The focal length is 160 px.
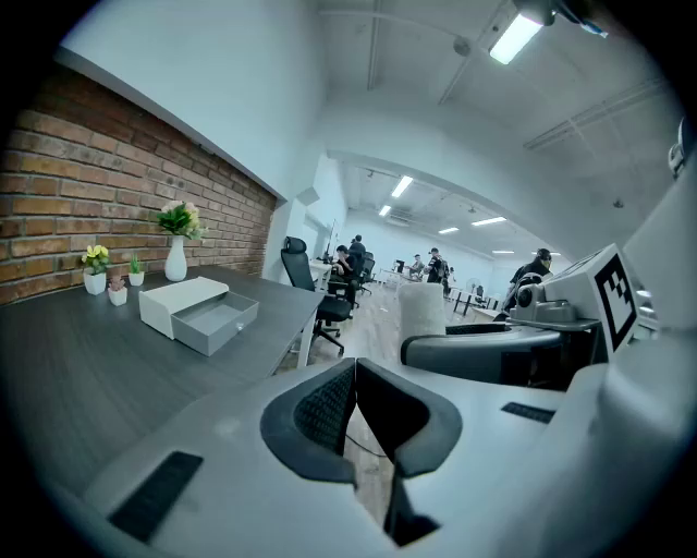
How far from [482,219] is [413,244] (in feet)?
6.94

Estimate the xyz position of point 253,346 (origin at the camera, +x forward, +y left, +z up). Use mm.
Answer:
(355, 239, -166)

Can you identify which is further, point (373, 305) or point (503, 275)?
point (503, 275)

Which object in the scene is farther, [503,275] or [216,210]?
[503,275]

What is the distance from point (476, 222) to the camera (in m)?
3.89

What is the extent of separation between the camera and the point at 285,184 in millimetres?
1386

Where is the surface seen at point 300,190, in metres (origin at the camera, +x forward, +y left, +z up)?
(1.498, 0.506, 0.887)

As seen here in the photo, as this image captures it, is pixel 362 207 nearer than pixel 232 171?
No

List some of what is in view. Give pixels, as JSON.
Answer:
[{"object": "box", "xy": [197, 315]}, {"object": "vase", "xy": [176, 258]}]

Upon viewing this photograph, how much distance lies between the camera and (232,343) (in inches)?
13.13

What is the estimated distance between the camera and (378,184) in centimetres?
387.1

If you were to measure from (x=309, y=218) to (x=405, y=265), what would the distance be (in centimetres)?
333.3

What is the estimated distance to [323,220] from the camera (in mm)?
3015

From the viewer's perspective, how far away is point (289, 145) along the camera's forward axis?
3.871ft

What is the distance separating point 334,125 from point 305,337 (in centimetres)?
218.2

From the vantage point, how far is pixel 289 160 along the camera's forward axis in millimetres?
1291

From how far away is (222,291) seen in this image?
1.437 ft

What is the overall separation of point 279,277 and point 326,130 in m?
1.75
